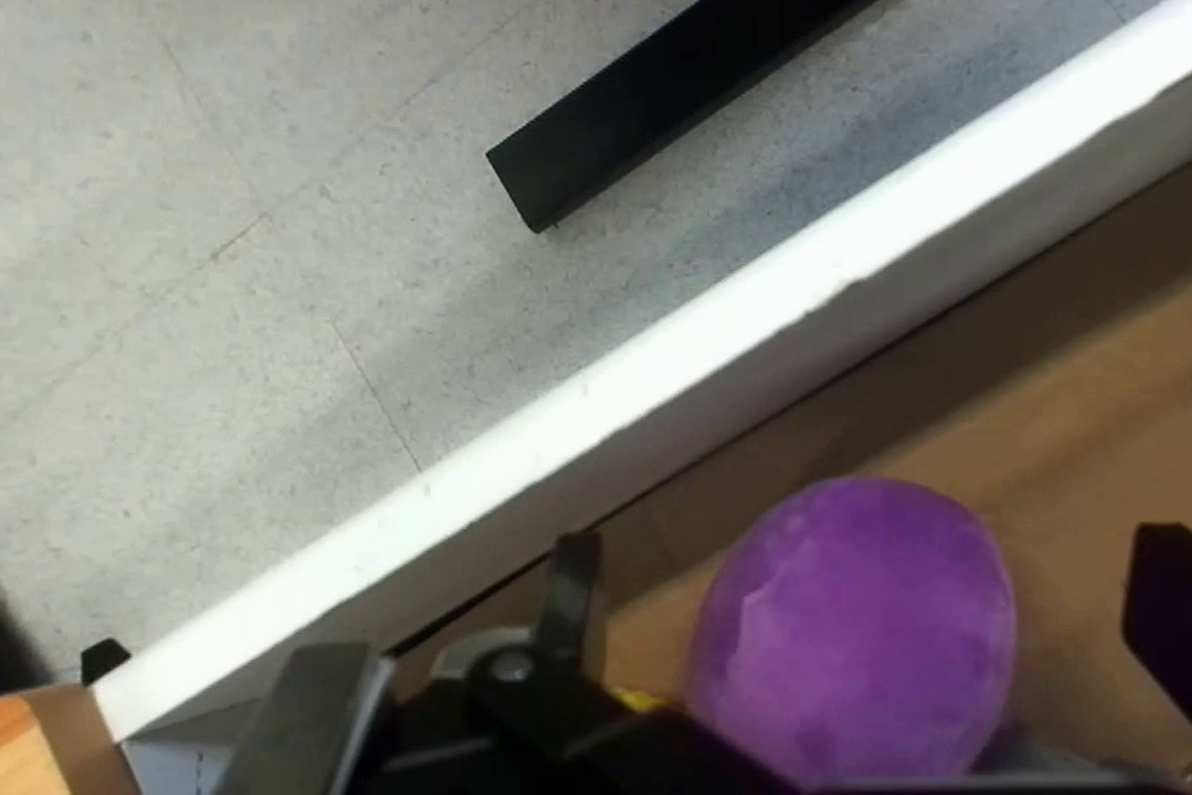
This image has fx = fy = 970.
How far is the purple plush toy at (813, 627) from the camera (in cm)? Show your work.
True size ≈ 5.4 cm
Edge pixels: (699, 609), (1013, 659)
Size in the image = √((1013 − 699)² + (659 − 609)²) = 318 px
Distance = focal length × true size / size in the image = 970 × 5.4 / 318 = 16.5 cm
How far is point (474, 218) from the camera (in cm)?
74.9
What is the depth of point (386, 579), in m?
0.165
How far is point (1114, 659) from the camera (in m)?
0.201
